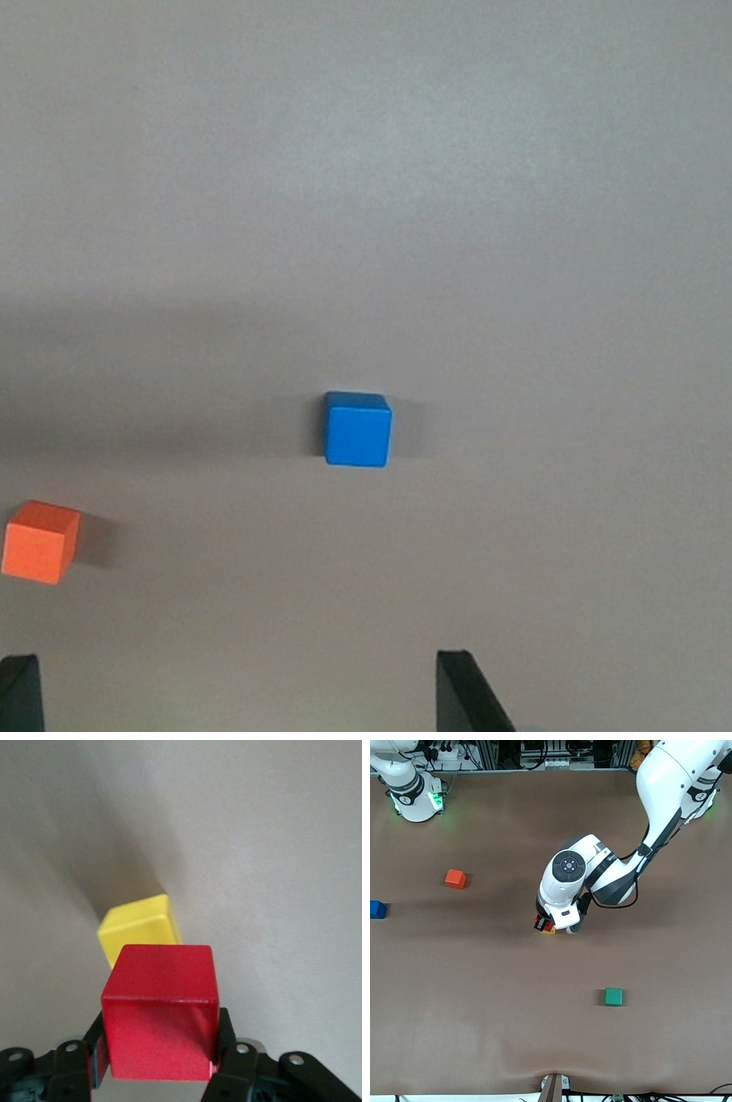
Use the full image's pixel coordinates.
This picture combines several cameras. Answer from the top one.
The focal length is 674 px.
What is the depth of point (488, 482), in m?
0.597
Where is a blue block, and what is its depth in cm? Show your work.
Location: (357, 429)
Opposite edges: (353, 467), (359, 393)
Span in the image = √((359 - 353)² + (467 - 393)²) = 74 px
Real span ≈ 6.2 cm
Distance from the camera = focal length × real span / span in the image = 674 × 6.2 / 74 = 56.5 cm
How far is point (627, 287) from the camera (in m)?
0.546
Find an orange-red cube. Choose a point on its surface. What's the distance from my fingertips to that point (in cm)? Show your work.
Where the fingertips would meet: pixel (238, 663), depth ≈ 16.4 cm
Orange-red cube: pixel (40, 543), depth ≈ 56.6 cm
Forward = object depth - fingertip depth = 56.6 - 16.4 = 40.2 cm
Right of the fingertips ≈ -19.4 cm
Down from the fingertips ≈ 4.6 cm
Straight-line distance = √(forward² + right² + down²) = √(40.2² + (-19.4)² + 4.6²) = 44.9 cm
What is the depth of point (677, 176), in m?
0.521
